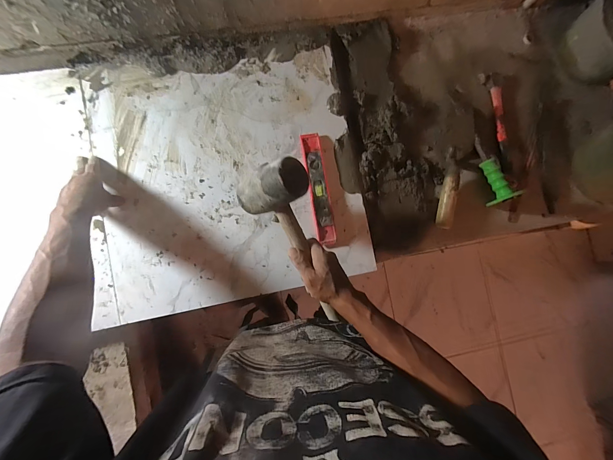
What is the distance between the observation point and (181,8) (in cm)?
50.7

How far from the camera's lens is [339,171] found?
0.587m

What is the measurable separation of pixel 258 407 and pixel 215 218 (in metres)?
0.362

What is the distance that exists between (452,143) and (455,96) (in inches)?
4.38

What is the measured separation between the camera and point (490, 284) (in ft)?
4.448

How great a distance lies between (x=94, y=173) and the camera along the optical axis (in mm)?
486

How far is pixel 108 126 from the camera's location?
55.4cm

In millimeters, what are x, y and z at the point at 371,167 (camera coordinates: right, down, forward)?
(136, -131, 602)

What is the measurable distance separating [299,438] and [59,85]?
710mm

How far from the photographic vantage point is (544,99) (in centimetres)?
66.5

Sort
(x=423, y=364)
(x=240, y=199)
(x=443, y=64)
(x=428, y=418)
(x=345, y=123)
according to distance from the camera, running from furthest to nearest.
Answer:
(x=443, y=64), (x=345, y=123), (x=240, y=199), (x=423, y=364), (x=428, y=418)

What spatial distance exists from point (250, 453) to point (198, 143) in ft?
1.678

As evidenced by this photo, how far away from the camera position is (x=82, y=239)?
1.306 feet

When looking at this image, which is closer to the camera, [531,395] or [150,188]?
[150,188]

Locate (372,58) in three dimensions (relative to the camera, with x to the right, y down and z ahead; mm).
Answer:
(143, -368, 617)

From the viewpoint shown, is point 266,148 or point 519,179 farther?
point 519,179

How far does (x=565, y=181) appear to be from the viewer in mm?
651

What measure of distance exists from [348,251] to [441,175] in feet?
0.902

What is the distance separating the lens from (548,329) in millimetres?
1334

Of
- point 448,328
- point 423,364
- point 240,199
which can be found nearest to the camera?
point 423,364

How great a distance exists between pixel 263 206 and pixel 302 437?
11.55 inches

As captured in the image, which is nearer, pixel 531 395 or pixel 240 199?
pixel 240 199

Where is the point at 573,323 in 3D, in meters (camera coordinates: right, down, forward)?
(1.221, 0.429, 1.317)
